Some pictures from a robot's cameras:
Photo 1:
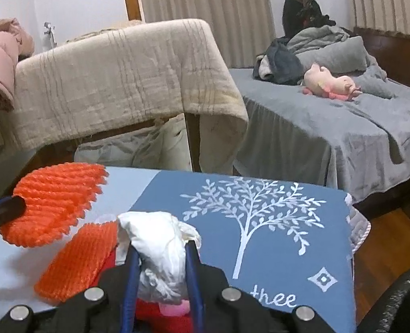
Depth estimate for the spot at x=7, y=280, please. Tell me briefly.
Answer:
21.5cm from the camera.
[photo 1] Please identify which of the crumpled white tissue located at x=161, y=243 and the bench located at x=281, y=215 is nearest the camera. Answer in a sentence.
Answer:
The crumpled white tissue is in front.
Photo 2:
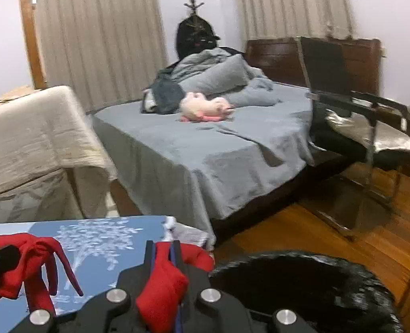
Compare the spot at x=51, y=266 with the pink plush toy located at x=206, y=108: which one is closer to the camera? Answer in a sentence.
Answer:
It looks like the spot at x=51, y=266 is nearer.
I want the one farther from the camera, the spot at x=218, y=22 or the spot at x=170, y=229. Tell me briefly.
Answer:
The spot at x=218, y=22.
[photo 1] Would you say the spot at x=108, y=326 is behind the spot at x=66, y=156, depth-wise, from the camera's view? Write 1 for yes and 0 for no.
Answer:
0
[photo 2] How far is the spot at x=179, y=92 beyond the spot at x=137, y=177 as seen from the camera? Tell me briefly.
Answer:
27.7cm, approximately.
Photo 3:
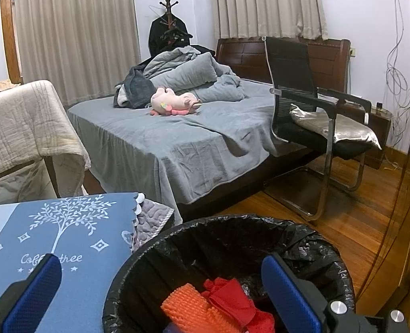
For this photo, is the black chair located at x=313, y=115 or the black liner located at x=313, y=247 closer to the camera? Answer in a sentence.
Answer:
That would be the black liner.
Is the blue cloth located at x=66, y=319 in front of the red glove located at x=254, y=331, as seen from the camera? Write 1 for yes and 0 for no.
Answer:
1
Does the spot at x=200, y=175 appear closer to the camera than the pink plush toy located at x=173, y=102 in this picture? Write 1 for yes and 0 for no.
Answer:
1
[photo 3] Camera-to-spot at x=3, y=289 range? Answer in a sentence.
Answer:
The spot at x=3, y=289 sits about 26.6cm away.
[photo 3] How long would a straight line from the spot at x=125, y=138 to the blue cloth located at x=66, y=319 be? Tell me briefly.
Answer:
~97.7cm
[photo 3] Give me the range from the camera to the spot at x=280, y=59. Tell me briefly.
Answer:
Somewhere near 124.3cm.
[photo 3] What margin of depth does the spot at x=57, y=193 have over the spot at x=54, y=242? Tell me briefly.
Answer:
Close to 46.7cm.
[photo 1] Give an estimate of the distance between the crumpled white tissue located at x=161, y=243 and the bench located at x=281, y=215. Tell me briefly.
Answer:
Around 24.3cm.
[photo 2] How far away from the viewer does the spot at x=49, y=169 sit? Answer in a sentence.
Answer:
The depth is 70.2cm.
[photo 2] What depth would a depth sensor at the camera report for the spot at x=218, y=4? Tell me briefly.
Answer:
Somewhere near 295.7cm.
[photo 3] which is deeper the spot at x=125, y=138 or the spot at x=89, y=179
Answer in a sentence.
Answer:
I'd go with the spot at x=89, y=179.
